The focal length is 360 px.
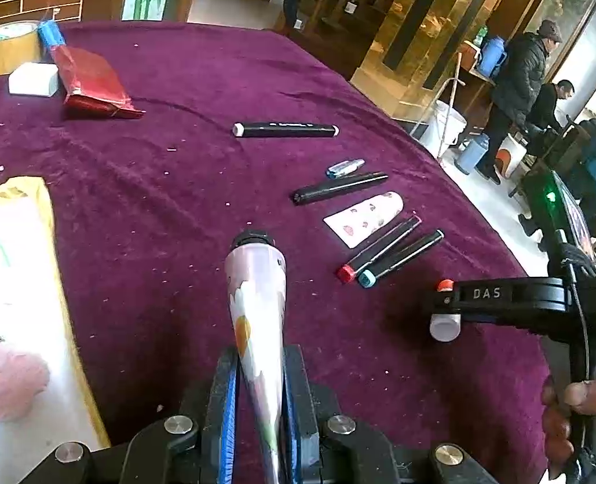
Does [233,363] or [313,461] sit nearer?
[313,461]

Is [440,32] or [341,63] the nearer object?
[440,32]

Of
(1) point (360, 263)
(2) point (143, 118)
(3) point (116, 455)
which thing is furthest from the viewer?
(2) point (143, 118)

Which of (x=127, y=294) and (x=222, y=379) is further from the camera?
(x=127, y=294)

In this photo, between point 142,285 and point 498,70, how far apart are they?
311.2cm

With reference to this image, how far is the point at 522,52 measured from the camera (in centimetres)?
202.9

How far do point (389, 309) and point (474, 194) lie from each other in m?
2.631

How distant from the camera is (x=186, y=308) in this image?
220 mm

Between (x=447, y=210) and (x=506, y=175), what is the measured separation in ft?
11.052

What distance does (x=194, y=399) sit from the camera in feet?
0.271

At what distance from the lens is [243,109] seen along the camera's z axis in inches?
16.46

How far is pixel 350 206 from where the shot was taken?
1.189 feet

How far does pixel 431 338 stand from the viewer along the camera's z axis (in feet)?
0.943

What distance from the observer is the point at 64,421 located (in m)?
0.136

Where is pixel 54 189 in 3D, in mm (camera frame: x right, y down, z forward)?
(-193, -46, 234)

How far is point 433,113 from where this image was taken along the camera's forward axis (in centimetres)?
234.9

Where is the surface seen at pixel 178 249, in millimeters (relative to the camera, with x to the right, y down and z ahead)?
(-87, 5, 247)

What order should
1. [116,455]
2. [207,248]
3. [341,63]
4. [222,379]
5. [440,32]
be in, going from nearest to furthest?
[116,455] < [222,379] < [207,248] < [440,32] < [341,63]

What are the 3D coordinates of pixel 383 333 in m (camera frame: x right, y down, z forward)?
(0.069, 0.072, 0.271)

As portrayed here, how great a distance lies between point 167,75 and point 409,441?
0.489 metres

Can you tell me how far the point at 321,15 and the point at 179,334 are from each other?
362.8 cm

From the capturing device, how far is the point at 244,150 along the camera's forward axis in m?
0.358

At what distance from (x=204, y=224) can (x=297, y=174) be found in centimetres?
13.2
